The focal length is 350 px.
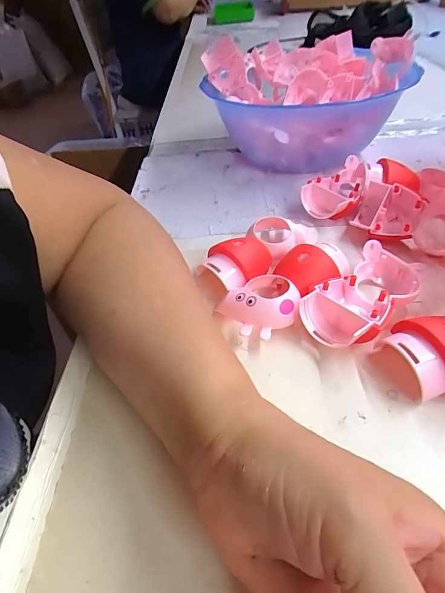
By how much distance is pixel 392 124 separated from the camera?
0.499m

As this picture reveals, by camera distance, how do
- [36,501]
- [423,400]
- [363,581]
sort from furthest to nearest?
[423,400] → [36,501] → [363,581]

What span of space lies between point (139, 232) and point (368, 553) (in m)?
0.213

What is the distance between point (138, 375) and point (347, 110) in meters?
0.321

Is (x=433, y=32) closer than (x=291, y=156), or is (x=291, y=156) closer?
(x=291, y=156)

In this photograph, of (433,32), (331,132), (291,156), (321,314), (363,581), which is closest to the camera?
(363,581)

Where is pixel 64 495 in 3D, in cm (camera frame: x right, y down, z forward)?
(-8.4, 10.6, 18.8)

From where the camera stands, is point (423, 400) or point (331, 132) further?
point (331, 132)

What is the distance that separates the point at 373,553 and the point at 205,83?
18.48 inches

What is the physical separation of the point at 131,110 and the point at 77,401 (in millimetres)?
1804

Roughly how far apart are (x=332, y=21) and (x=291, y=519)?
1.196 meters

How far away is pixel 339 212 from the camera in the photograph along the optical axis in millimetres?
337

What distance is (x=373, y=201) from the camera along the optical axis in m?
0.330

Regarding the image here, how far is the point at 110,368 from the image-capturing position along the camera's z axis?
0.210 m

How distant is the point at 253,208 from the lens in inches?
15.12

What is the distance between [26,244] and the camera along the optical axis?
194 millimetres

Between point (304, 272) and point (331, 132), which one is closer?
point (304, 272)

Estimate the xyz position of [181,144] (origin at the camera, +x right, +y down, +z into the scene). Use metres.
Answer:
(-0.061, -0.228, 0.528)

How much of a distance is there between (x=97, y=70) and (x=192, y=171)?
1.594 meters

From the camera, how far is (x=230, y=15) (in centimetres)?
143.6

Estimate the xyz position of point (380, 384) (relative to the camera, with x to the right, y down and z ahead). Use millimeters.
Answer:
(98, 54, 218)

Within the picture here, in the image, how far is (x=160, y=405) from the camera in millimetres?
166

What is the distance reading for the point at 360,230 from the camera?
0.319m
